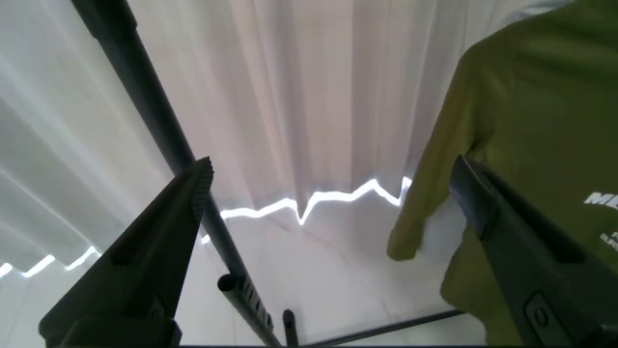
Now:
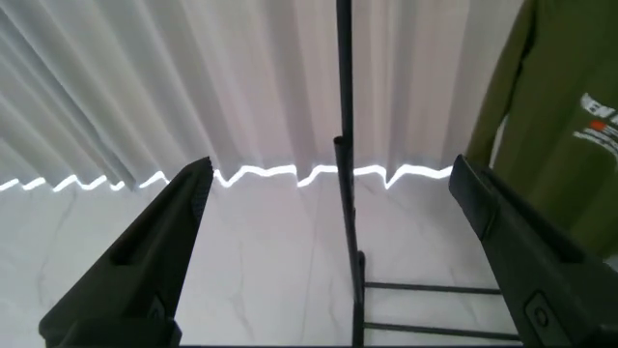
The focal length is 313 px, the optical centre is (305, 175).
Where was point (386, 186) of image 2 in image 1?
[300, 221]
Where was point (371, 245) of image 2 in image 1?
[297, 297]
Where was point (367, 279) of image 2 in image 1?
[301, 342]
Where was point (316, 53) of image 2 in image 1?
[188, 97]
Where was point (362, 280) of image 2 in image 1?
[295, 344]
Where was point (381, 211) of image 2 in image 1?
[301, 252]
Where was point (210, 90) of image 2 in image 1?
[55, 156]
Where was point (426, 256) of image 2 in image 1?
[356, 295]
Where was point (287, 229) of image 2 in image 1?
[199, 301]
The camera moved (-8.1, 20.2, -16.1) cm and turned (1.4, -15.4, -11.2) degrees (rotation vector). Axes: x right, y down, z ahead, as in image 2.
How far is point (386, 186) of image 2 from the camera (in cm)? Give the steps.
Same point in image 1: (300, 221)
Lens distortion: small
Corrected for the turn = (300, 221) rotated by (-1.4, 15.4, 11.2) degrees = (375, 237)
Parallax in y = 237 − 186 = 51 px
Pixels from centre = 237 − 175 = 62 px
Depth = (focal length × move down − pixels from centre × move ahead) ÷ parallax = (313 × 20.2 − 62 × (-16.1)) ÷ 51 = (6322.6 − (-998.2)) ÷ 51 = 7320.8 ÷ 51 = 143.5 cm
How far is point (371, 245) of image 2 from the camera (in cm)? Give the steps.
Same point in image 1: (297, 297)
Lens distortion: small
Corrected for the turn = (297, 297) rotated by (-1.4, 15.4, 11.2) degrees = (357, 313)
Parallax in y = 313 − 245 = 68 px
Pixels from centre = 313 − 175 = 138 px
Depth = (focal length × move down − pixels from centre × move ahead) ÷ parallax = (313 × 20.2 − 138 × (-16.1)) ÷ 68 = (6322.6 − (-2221.8)) ÷ 68 = 8544.4 ÷ 68 = 125.7 cm
